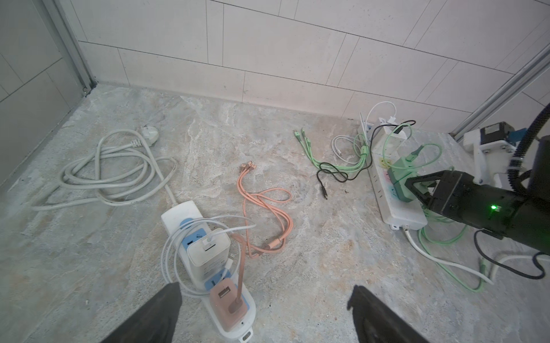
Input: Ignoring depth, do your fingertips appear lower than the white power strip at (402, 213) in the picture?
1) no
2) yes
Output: 2)
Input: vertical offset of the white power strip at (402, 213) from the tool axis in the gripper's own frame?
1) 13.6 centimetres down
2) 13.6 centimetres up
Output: 1)
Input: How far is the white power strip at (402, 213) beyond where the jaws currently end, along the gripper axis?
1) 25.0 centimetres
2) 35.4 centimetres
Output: 1)
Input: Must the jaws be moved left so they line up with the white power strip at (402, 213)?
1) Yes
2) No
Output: 2)
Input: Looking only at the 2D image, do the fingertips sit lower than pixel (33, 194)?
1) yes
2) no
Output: 1)
